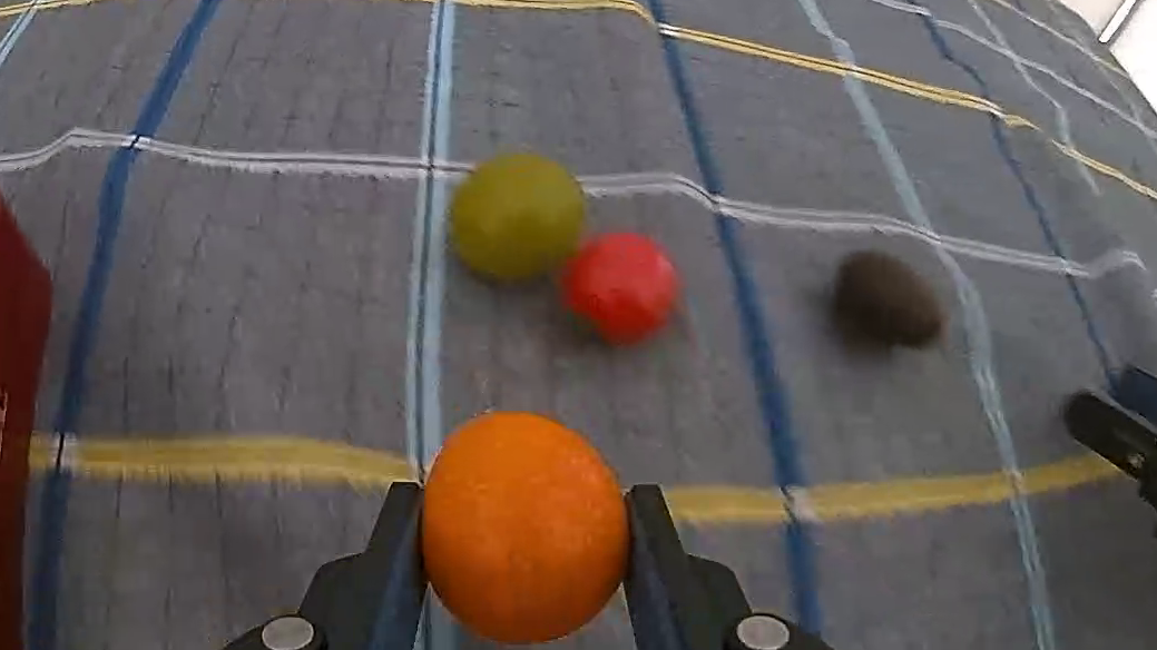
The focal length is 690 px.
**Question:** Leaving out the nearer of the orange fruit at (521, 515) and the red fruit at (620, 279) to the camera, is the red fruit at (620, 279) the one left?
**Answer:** yes

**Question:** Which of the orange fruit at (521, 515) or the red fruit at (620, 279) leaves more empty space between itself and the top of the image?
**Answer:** the orange fruit

